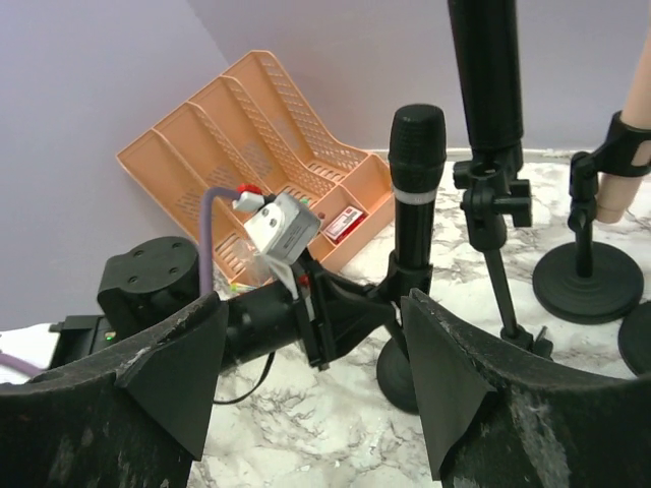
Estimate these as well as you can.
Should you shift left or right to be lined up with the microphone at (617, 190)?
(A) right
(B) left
(A) right

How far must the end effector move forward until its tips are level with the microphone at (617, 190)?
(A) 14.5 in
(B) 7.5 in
(B) 7.5 in

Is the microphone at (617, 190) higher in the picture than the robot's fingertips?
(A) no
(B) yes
(B) yes

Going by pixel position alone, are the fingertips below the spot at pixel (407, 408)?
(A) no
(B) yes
(A) no

